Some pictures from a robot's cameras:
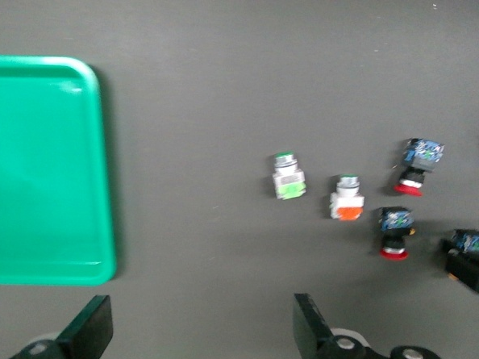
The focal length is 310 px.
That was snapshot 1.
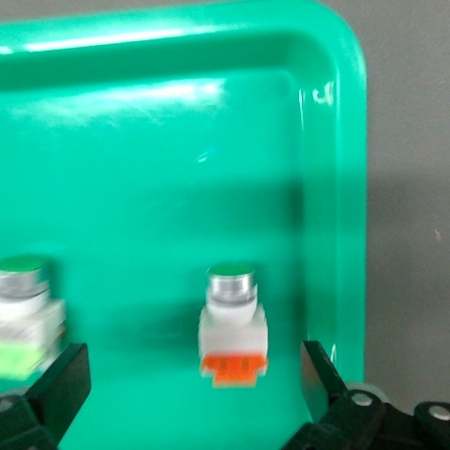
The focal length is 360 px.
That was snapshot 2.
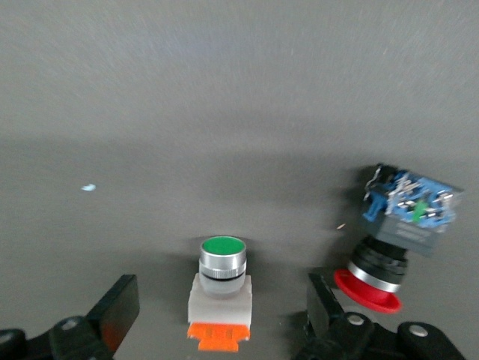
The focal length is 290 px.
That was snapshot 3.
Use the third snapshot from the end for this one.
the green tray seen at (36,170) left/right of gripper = left
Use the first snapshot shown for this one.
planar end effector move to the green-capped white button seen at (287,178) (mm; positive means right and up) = (99, 64)
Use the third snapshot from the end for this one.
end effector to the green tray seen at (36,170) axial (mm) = 307
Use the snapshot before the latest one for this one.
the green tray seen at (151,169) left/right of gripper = left
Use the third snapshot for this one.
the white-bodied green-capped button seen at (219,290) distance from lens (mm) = 161
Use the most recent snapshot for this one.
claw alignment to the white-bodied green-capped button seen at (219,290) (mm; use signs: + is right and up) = (-2, 3)
